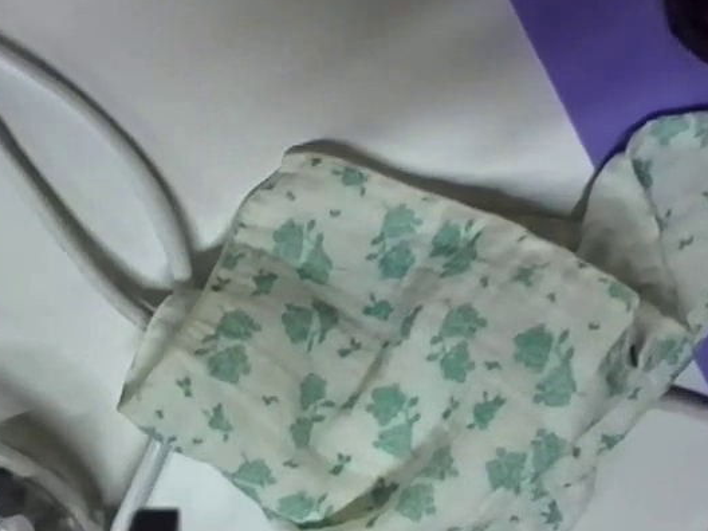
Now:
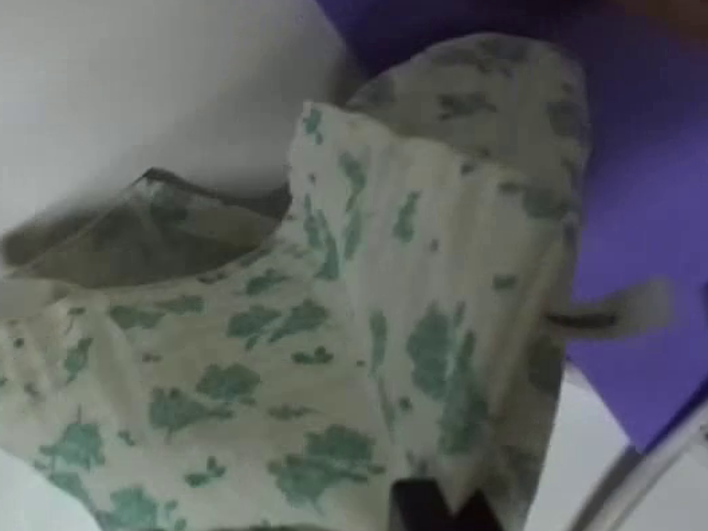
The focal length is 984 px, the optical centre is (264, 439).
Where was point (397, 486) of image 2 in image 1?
moved
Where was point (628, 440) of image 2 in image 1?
out of view
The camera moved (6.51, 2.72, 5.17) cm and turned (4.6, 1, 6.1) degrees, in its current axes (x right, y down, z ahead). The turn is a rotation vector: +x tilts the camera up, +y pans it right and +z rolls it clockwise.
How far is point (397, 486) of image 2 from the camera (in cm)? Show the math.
Match in image 1: it moved, so can't triangulate
Depth by eye ≈ 16.6 cm
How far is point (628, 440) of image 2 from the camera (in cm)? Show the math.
Match in image 1: out of view, so can't triangulate
Depth by eye ≈ 33.1 cm
